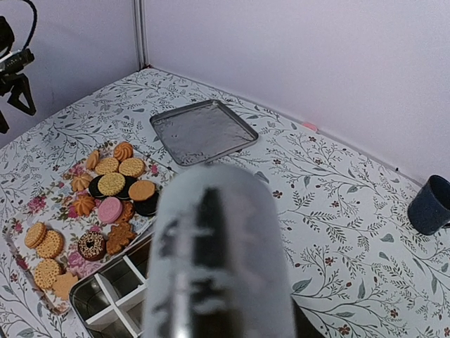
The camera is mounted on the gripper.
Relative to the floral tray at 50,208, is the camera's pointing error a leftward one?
no
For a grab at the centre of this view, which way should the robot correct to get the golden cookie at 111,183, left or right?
left
